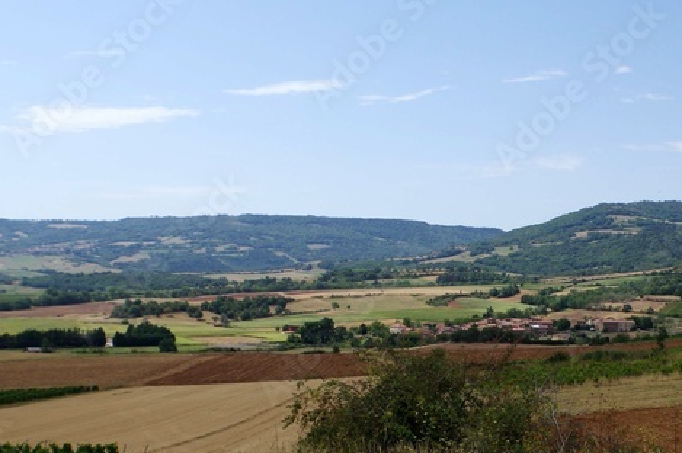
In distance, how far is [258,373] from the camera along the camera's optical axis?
48.3 meters

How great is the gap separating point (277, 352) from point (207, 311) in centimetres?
2300

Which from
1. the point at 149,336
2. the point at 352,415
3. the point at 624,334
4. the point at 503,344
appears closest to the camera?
the point at 352,415

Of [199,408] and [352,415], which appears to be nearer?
[352,415]

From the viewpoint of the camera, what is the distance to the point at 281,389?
138 ft

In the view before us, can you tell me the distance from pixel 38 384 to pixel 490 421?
135ft

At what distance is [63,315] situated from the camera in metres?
78.1

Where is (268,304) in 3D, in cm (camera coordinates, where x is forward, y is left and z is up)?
(8006, 679, -776)

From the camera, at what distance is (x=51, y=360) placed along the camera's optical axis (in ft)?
190

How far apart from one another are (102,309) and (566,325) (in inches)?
1877

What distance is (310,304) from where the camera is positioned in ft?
266

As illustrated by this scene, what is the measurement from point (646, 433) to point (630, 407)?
17.7 meters

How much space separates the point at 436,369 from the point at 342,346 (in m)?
42.2

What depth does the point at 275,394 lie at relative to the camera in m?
40.9

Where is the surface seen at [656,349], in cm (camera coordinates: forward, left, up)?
(4258, -1763, -684)

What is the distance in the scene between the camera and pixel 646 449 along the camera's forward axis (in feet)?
27.2

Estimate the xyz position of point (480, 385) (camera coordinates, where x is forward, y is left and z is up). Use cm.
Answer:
(1311, -233, -267)

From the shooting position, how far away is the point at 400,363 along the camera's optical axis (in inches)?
550

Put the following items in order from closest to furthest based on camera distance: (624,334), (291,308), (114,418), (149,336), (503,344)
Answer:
1. (503,344)
2. (114,418)
3. (624,334)
4. (149,336)
5. (291,308)

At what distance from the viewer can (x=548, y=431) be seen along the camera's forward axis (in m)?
10.7

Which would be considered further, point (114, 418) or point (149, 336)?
point (149, 336)

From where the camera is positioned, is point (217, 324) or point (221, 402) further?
point (217, 324)

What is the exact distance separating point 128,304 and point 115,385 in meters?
36.4
